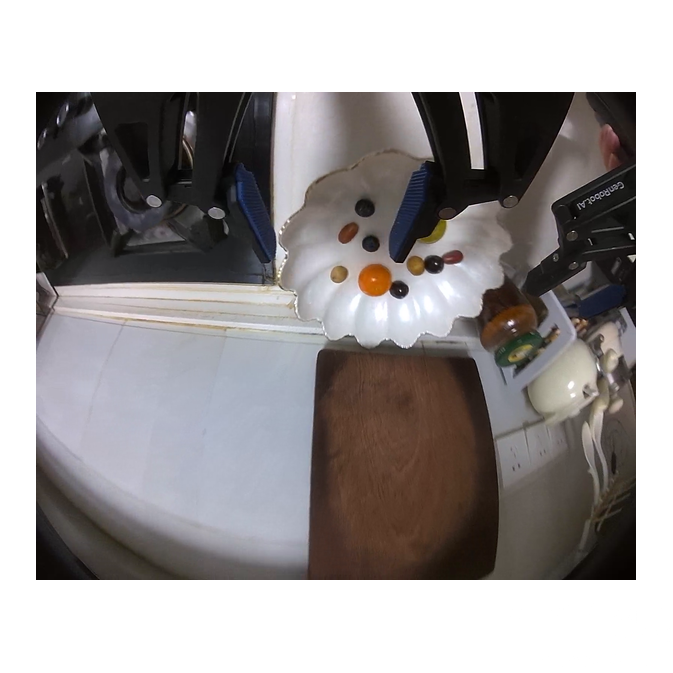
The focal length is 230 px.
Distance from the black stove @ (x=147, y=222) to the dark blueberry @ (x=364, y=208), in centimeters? 26.1 cm
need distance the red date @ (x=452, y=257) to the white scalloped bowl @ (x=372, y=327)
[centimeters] 16.1 cm
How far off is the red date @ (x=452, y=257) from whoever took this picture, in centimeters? 27.9 cm
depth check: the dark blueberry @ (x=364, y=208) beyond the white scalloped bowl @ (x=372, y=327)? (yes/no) no
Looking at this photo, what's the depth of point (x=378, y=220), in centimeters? 25.7 cm
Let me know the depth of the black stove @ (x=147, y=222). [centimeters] 19.1 cm
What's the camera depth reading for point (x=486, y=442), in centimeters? 24.6 cm
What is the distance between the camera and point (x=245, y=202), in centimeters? 7.2 cm
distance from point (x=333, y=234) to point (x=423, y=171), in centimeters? 21.4 cm
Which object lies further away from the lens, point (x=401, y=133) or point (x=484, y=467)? point (x=484, y=467)
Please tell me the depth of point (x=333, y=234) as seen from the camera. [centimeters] 26.8 cm
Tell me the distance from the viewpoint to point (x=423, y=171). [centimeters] 6.3 cm
